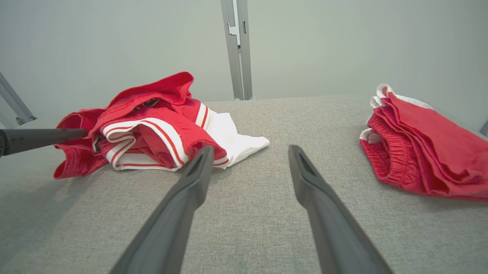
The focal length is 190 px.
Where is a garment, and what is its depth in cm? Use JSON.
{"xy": [151, 130], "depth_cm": 22.1}
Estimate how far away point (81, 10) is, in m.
0.59
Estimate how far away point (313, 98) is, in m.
0.43
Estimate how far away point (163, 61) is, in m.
0.68
